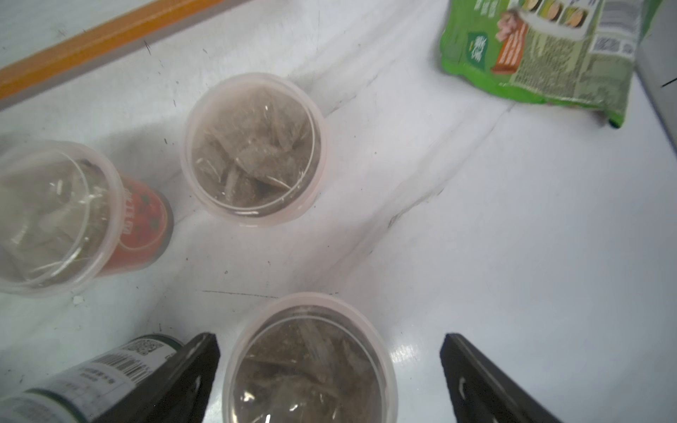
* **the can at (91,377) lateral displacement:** 11.6 cm left
